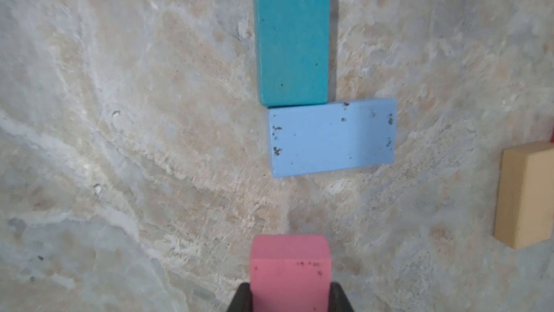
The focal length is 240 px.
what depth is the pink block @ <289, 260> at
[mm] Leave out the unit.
85

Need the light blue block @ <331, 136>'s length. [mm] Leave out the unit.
60

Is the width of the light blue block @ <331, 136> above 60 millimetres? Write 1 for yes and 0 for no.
0

